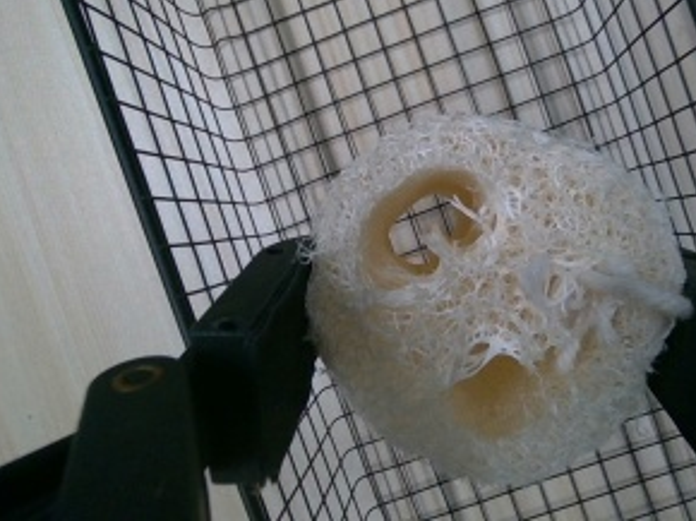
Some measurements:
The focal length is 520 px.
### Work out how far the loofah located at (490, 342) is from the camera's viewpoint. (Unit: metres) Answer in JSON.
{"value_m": 0.071}

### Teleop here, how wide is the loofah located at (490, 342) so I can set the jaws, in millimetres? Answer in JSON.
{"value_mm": 52}

